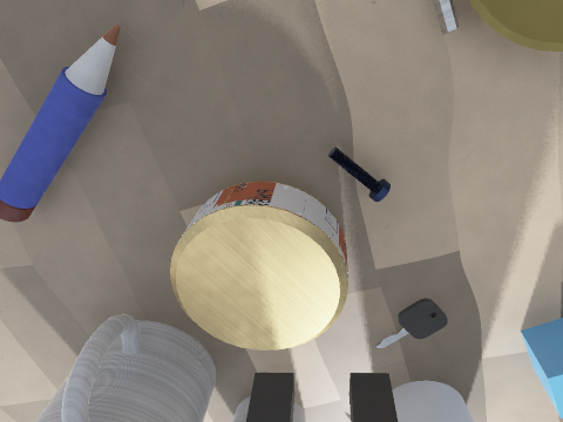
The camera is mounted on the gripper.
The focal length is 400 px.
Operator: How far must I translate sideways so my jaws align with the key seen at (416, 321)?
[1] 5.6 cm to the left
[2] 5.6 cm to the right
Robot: 2
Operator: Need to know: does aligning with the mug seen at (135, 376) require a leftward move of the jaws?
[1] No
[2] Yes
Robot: 2
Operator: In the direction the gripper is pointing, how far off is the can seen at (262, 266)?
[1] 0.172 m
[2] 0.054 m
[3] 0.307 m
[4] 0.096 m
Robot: 2
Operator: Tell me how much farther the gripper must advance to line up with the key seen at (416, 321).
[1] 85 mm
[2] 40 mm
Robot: 1
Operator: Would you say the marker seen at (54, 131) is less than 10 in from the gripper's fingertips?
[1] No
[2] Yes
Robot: 2
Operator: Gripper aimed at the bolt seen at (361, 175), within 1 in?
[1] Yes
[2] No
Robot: 2
